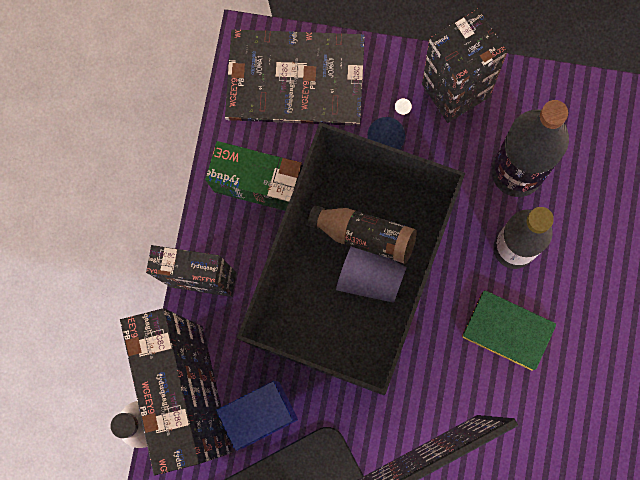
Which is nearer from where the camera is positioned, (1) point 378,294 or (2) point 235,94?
(1) point 378,294

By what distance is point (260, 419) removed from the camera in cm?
134.1

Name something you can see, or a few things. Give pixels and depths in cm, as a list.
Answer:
- box (174, 390): 116.4 cm
- bottle (531, 149): 125.8 cm

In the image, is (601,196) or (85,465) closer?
(601,196)

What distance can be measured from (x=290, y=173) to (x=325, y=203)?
9.8cm

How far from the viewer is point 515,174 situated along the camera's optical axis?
1349 millimetres

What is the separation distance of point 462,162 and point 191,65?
3.021 ft

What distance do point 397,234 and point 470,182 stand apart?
186 millimetres

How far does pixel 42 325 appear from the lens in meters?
2.135

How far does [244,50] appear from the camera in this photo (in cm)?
150.7

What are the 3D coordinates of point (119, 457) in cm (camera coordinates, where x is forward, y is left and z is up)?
(208.3, 41.2, -44.7)

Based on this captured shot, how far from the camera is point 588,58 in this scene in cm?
196.8

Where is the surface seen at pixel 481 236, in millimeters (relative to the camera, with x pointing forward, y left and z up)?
(1459, -232, 5)

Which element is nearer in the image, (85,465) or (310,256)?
(310,256)

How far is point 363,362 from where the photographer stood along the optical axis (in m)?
1.435

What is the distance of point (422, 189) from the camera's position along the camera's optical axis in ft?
4.795

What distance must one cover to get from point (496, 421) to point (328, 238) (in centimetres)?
49.3

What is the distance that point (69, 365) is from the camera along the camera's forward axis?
2.118 m
